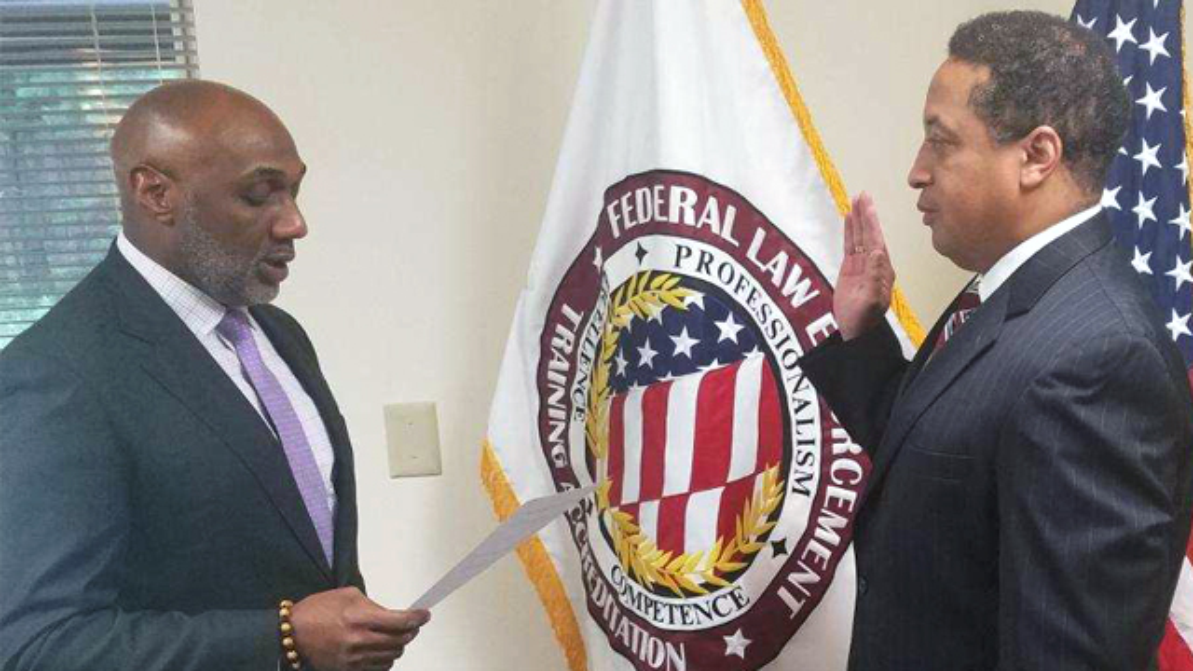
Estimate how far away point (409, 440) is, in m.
2.297
